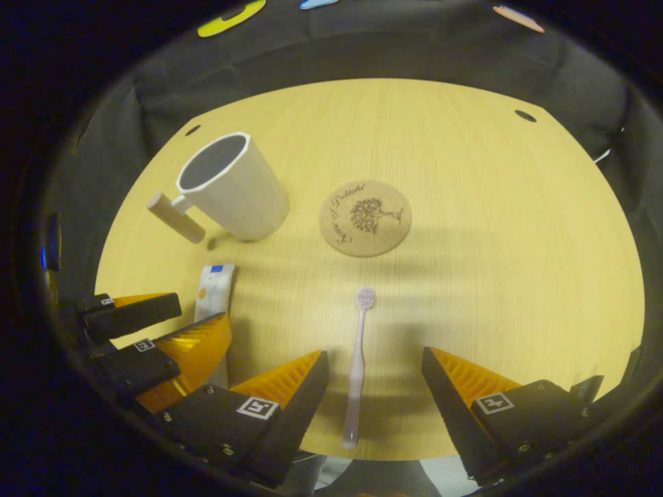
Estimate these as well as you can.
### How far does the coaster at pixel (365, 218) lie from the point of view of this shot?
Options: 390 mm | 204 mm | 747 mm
204 mm

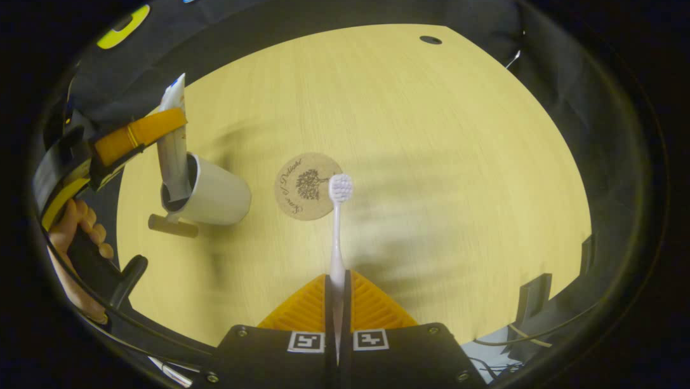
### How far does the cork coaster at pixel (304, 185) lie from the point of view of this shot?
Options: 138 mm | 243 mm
243 mm

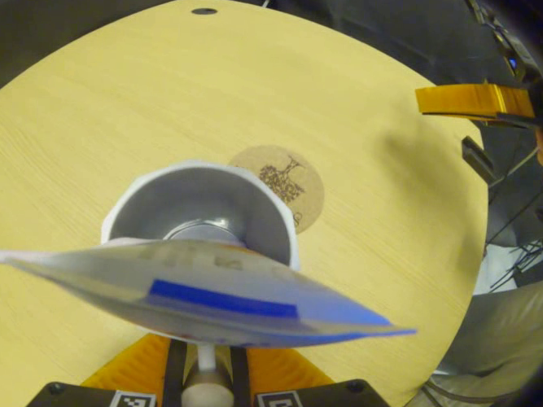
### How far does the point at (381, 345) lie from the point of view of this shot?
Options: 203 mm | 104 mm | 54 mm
203 mm

